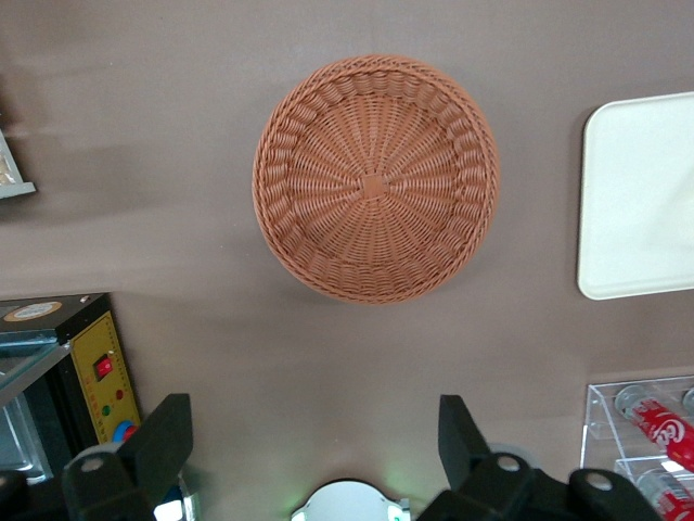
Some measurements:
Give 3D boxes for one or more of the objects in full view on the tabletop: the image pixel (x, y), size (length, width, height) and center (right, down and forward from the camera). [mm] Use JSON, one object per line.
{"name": "round wicker basket", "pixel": [375, 180], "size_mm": [283, 279, 60], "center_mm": [32, -91, 525]}

